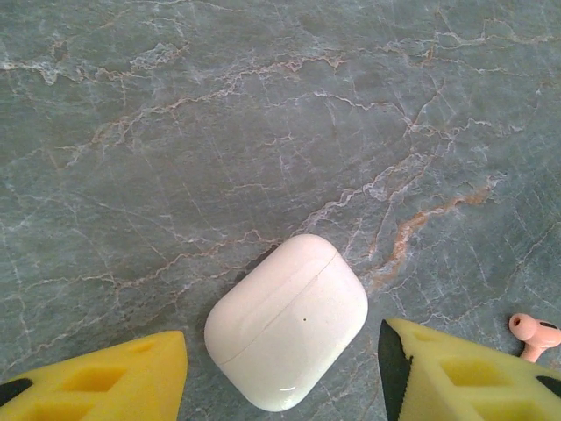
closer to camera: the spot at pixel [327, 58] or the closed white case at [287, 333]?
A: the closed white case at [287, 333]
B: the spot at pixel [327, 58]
A

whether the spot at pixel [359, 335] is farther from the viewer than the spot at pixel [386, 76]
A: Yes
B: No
B

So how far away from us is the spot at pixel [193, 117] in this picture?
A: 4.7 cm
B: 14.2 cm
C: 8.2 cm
B

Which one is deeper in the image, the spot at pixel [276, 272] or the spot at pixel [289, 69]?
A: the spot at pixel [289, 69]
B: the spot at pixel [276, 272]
A

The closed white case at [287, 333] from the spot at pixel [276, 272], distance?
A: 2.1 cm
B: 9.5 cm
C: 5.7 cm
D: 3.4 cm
A

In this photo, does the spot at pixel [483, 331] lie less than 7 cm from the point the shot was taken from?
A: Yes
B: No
B

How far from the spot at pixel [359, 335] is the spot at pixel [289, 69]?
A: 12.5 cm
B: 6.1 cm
A

